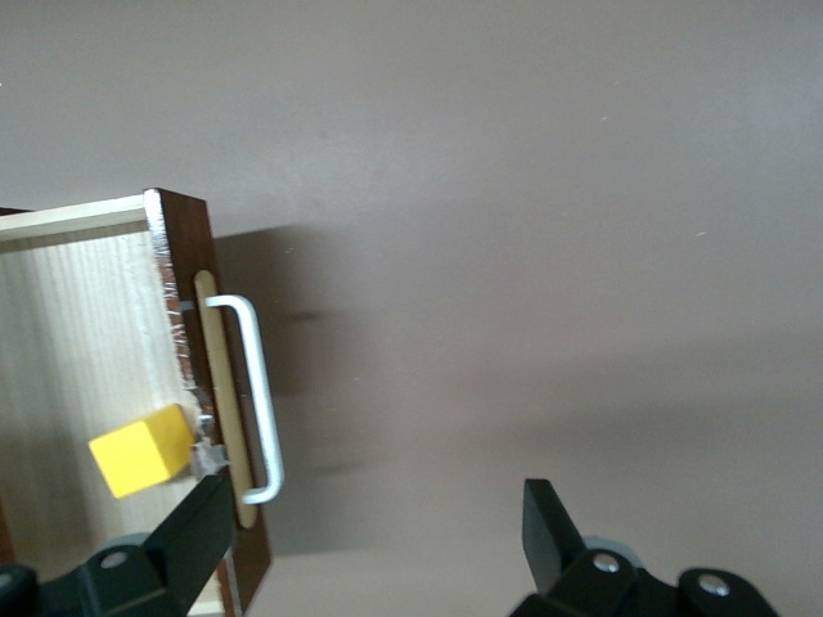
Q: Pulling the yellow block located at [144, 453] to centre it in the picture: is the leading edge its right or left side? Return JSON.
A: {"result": "right"}
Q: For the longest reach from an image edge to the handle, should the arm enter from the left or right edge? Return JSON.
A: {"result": "right"}
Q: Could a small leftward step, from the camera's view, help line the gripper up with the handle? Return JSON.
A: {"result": "yes"}
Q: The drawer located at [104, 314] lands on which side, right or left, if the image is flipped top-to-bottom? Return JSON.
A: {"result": "left"}
